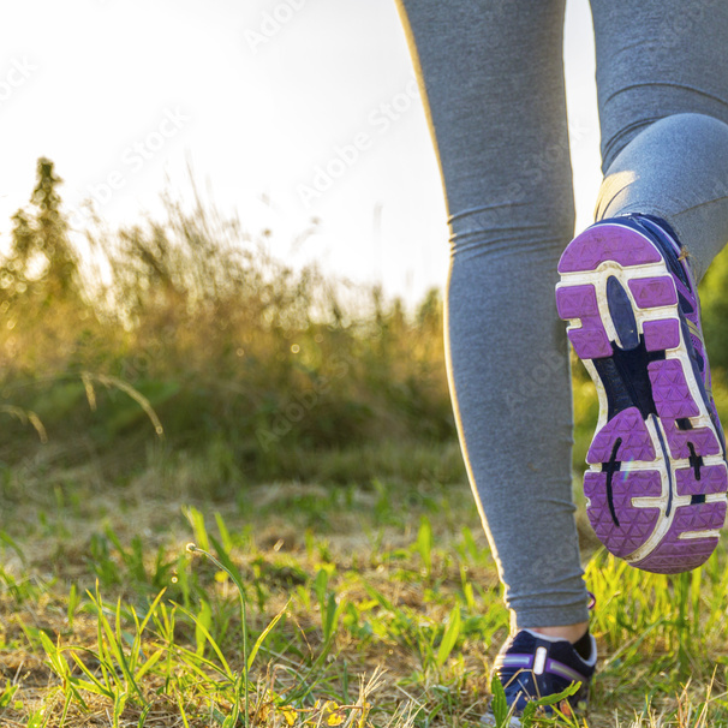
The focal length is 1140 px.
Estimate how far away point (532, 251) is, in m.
1.182
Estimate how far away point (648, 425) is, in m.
0.946
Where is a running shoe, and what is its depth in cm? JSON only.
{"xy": [646, 394], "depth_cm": 95.1}
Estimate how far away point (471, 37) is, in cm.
117.2
